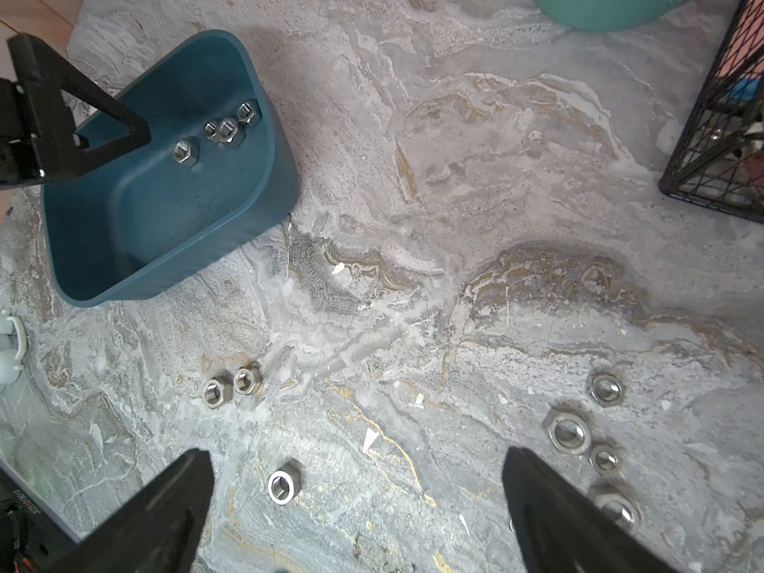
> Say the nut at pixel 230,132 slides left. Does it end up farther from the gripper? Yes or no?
yes
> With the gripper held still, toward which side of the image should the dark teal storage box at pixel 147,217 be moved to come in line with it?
right
